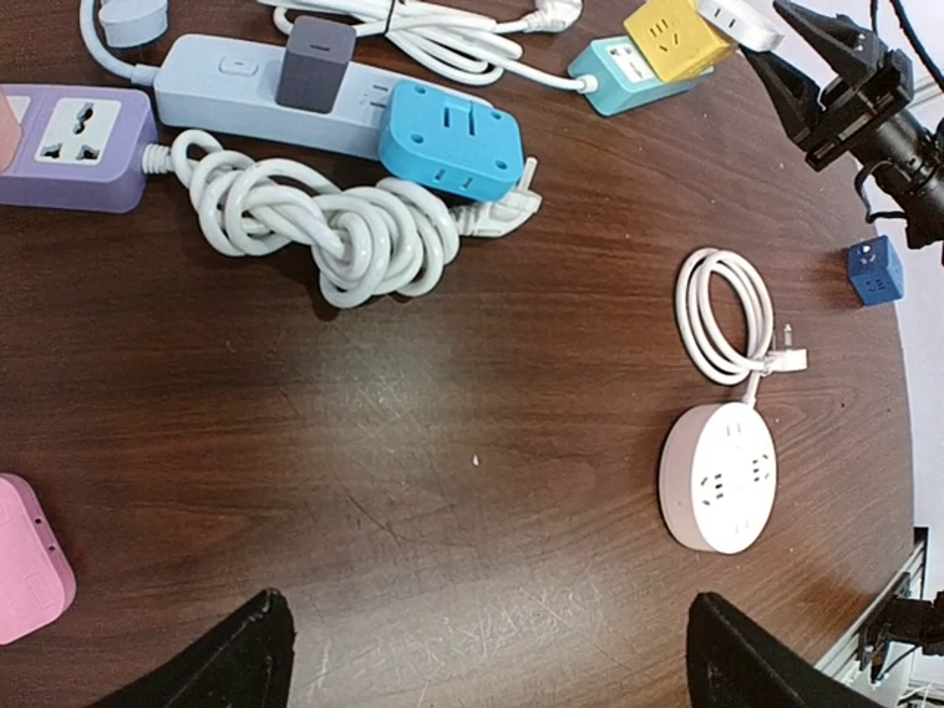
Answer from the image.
How far sideways must you move the gripper to be aligned with the grey plug? Tell me briefly. -> Maybe 7.3 centimeters left.
Is the light blue power strip positioned to the left or right of the gripper in this frame? Tell me briefly. -> Should be left.
how far should the hand go to the side and up or down to be in front of the purple socket near <74, 145>
Tell me briefly. -> 17.6 centimeters left and 11.3 centimeters up, then it's aligned.
If we only count the gripper's forward direction, how far is the purple socket near <74, 145> from the fingertips? Tell me briefly. -> 10.7 centimeters in the pointing direction.
fingertips to the blue square adapter, full move in tool frame pls
Reply in plain English. -> To get to the blue square adapter: 1.7 centimeters left, 9.5 centimeters up and 16.0 centimeters forward.
The gripper needs to line up with the round white socket near <719, 475>; what side-to-side move does that take? Tell me briefly. -> I'd say 14.4 centimeters right.
How far in front of the tool tip does the light blue power strip sit along the gripper's axis, ignoring sideways offset? Tell me briefly. -> 15.6 centimeters forward.
